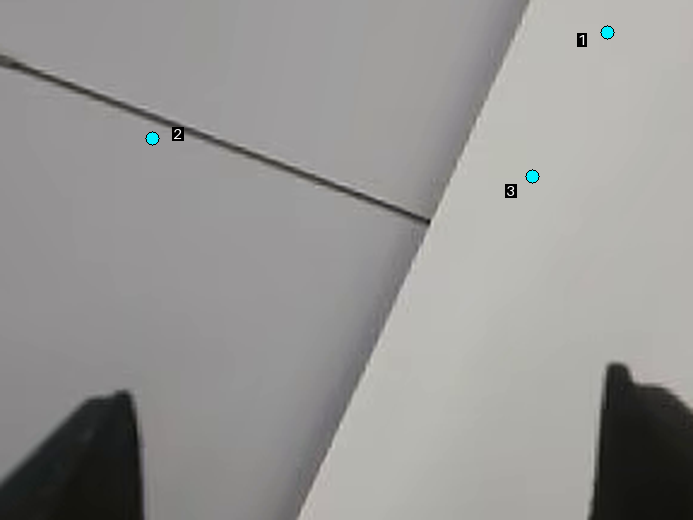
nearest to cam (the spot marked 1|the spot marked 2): The spot marked 1.
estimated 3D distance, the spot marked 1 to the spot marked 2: 26.5 cm.
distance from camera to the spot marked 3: 55.9 cm.
